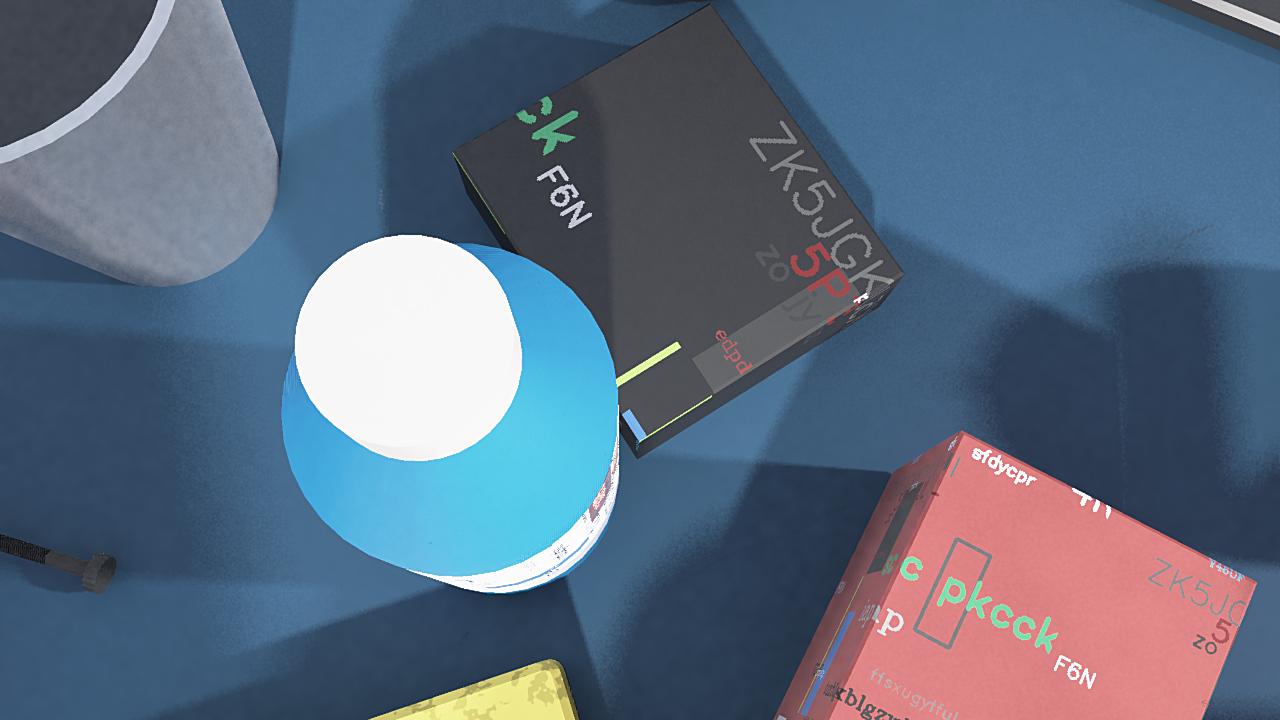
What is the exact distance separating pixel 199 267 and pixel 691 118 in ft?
0.436

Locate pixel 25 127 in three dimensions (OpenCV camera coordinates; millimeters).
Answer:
(-157, -59, 299)

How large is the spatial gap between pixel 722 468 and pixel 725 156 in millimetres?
80

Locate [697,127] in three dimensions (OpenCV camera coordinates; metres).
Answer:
(0.014, -0.058, 0.292)

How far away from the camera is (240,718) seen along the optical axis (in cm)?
28.7

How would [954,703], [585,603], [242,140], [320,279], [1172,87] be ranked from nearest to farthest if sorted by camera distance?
1. [320,279]
2. [954,703]
3. [242,140]
4. [585,603]
5. [1172,87]

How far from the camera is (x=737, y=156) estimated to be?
0.954 ft

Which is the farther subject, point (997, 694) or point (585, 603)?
point (585, 603)

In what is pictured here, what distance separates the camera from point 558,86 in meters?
0.328

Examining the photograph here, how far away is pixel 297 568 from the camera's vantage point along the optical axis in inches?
11.64

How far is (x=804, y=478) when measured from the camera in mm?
303

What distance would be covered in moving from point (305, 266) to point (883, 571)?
0.171 m

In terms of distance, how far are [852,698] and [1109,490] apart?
0.375 feet

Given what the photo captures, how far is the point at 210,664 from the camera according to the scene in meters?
0.290

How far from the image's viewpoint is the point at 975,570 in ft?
0.773

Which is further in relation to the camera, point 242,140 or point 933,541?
point 242,140

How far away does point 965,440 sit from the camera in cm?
24.2
